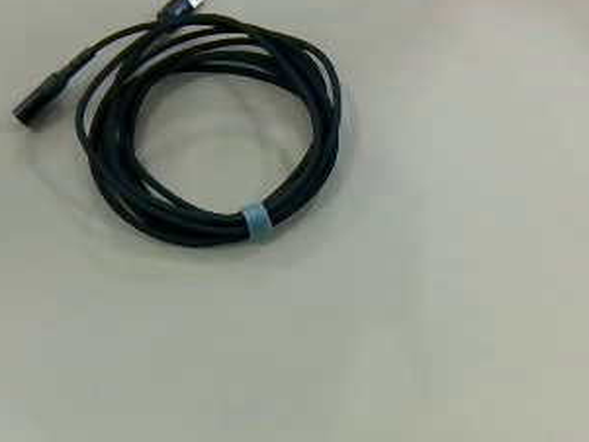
The distance between the camera and the surface at [339, 421] comes out to 32.7 cm.
The direct distance between the surface at [243, 212] and the surface at [85, 176] works out to 9.1 cm.
As far as I can tell, the surface at [85, 176] is 36.9 cm from the camera.
